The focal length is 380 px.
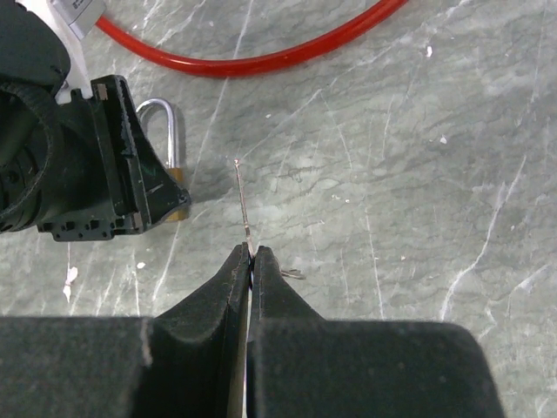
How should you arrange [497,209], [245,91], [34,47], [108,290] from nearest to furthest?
[34,47]
[497,209]
[245,91]
[108,290]

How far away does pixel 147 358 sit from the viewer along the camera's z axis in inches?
1.33

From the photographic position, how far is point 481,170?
0.853 ft

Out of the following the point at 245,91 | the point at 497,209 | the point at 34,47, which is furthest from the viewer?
the point at 245,91

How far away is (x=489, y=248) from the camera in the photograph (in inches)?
9.99

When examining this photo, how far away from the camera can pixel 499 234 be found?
253mm

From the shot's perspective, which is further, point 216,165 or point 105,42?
point 105,42

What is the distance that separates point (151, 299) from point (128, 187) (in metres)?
0.133

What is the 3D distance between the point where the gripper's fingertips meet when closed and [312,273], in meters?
0.145

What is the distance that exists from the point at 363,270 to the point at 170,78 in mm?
240

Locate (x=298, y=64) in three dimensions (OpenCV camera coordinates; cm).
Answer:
(1.6, -11.8, 30.7)

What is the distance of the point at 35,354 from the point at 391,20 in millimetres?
319

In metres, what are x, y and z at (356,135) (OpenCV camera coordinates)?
(0.059, -0.056, 0.287)

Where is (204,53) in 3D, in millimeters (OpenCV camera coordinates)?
(-67, -139, 336)

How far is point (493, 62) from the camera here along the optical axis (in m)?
0.265

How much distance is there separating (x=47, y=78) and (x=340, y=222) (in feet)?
0.676

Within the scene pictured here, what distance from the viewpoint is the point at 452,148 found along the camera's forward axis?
0.875ft

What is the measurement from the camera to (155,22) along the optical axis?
14.00 inches

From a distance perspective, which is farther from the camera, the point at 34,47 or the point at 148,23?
the point at 148,23

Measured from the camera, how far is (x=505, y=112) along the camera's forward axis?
0.259m

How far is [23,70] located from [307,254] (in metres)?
0.211

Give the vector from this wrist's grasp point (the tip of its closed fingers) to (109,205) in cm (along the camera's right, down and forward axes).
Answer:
(-9.3, -2.0, 7.7)

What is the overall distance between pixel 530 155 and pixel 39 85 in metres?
0.281

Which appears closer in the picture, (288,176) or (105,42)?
(288,176)

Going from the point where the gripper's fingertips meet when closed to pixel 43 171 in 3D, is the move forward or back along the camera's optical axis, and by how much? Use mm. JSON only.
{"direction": "forward", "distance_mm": 29}

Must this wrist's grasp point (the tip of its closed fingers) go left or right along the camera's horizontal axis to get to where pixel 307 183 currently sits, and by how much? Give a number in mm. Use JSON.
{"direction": "right", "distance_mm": 32}

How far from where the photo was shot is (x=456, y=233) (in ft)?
0.855
